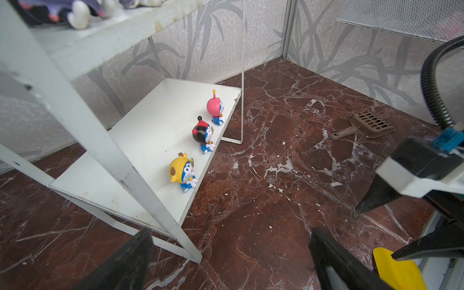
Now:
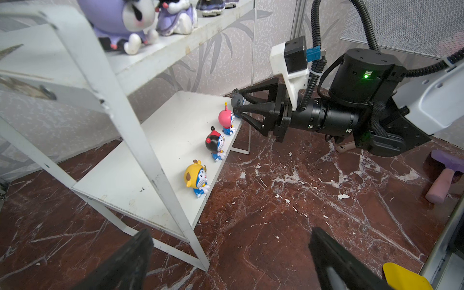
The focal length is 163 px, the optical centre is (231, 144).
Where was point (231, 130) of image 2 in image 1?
[221, 119]
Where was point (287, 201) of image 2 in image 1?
[280, 190]
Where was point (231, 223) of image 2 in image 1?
[223, 215]
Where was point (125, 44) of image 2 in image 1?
[69, 15]
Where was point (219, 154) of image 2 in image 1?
[208, 146]
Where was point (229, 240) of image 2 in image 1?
[222, 232]
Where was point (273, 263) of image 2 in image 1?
[266, 252]
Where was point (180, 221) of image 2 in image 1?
[163, 219]
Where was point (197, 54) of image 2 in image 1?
[185, 39]
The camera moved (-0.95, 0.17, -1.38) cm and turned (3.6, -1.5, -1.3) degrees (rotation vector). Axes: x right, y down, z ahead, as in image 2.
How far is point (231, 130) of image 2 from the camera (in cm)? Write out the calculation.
In image 1: (221, 119)
Lens distortion: small
With the camera's turn undone = (221, 119) rotated by (-3.6, 1.5, 1.3) degrees = (226, 129)
Parallax in x = 226 - 231 = -5 px, too small to triangulate
Estimated depth ≈ 30.6 cm
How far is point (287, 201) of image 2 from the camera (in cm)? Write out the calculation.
In image 1: (280, 190)
Lens distortion: small
With the camera's turn undone = (280, 190) rotated by (-3.6, 1.5, 1.3) degrees = (285, 203)
Parallax in x = 285 - 287 = -2 px, too small to triangulate
Estimated depth ≈ 38.4 cm
